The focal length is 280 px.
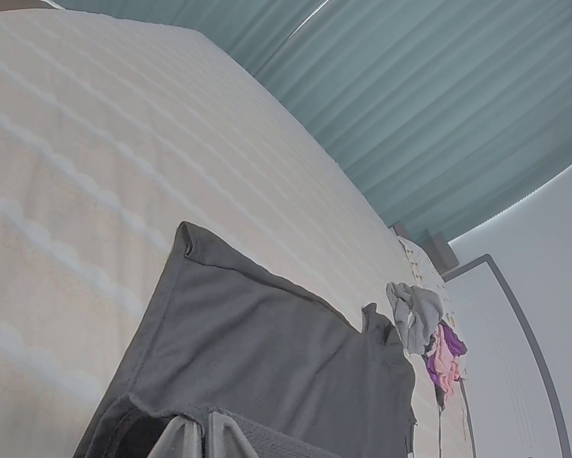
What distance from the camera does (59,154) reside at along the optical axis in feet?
0.657

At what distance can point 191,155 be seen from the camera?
384 mm

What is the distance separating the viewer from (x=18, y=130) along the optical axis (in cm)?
17.4

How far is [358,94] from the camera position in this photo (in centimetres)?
160.1

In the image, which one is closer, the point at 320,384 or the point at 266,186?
the point at 320,384

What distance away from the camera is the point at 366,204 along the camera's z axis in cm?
145.1

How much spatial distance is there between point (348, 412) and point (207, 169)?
1.289 feet

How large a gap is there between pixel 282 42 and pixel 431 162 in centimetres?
114.7

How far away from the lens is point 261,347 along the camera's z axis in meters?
0.264

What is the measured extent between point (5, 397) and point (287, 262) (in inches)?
14.86

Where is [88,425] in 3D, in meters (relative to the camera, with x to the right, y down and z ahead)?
(-0.114, 0.118, 0.109)

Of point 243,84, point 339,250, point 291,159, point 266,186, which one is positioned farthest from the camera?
point 243,84

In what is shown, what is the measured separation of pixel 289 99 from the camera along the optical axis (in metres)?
1.624

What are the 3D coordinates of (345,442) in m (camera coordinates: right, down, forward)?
(0.091, 0.257, 0.287)

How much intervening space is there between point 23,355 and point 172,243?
0.172m

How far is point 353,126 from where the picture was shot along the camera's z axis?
169.8 centimetres

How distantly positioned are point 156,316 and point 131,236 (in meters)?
0.079

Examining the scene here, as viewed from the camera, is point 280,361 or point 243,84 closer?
point 280,361

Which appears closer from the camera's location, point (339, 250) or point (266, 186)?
point (266, 186)

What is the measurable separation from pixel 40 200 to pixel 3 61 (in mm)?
231

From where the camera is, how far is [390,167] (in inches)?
71.69

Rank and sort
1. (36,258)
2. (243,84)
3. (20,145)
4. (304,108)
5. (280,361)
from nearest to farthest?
(36,258), (20,145), (280,361), (243,84), (304,108)

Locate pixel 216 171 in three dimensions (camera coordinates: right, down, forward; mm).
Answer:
(-102, -90, 412)
